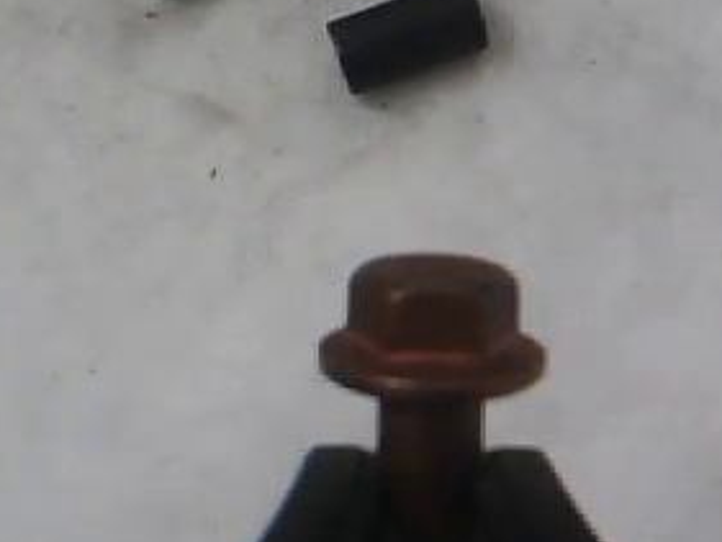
Input: What's the straight distance from the point at (196, 432) over to the rusty bolt located at (432, 363)? (in m) Format: JSON
Output: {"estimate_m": 0.187}
Input: How far is the point at (129, 21) from where the picture was taken? (in m) Format: JSON
Output: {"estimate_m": 0.303}
Input: What is the Euclidean distance between the point at (129, 21) and the point at (607, 499)? (in m) Format: JSON
Output: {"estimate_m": 0.157}
Input: What's the camera's distance to the rusty bolt located at (432, 363)? (in m) Format: JSON
Output: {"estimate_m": 0.110}
Input: Seen from the camera, which is farther off, the point at (363, 486) or the point at (129, 16)? Format: JSON
Output: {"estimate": "point at (129, 16)"}
Input: Guess how far the point at (597, 391) is from the lens. (in m) Format: JSON
Output: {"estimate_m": 0.282}
